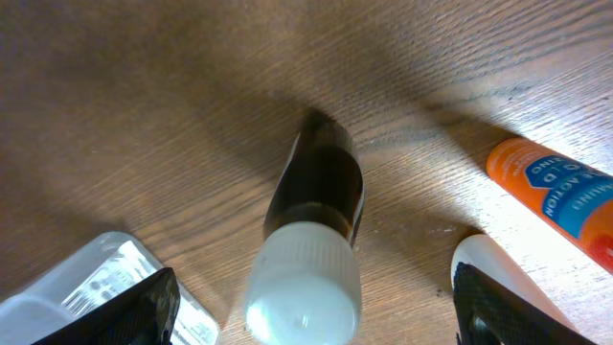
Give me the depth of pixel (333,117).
Around 16.8 cm
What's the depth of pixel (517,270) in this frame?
Around 15.1 cm
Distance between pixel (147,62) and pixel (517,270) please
Around 21.8 cm
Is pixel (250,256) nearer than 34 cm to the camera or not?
Yep
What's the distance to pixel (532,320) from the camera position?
Around 6.4 cm
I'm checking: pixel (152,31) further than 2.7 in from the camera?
Yep
